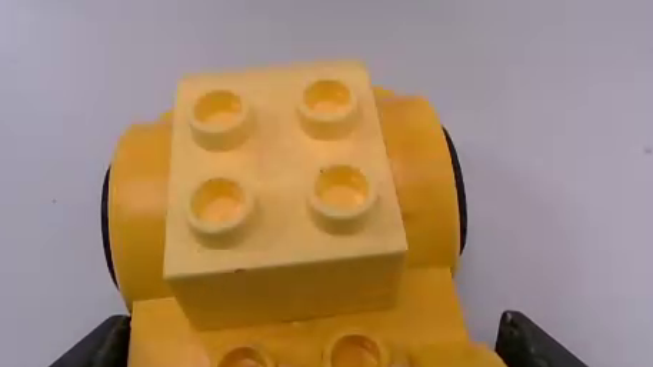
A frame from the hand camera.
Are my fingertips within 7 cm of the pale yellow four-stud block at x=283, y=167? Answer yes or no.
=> Yes.
